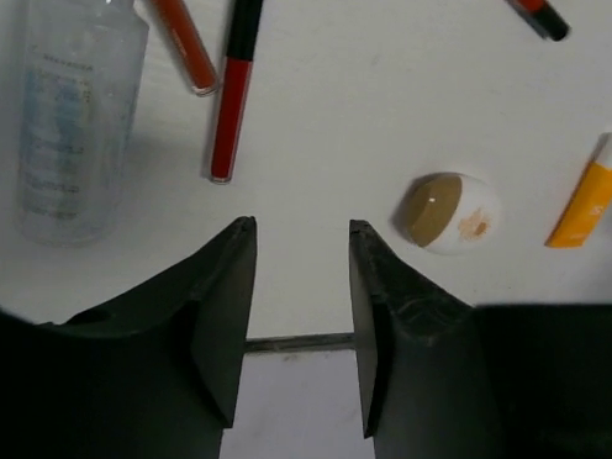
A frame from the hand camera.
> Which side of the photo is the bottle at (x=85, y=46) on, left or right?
left
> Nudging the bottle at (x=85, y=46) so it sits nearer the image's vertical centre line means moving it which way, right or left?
right
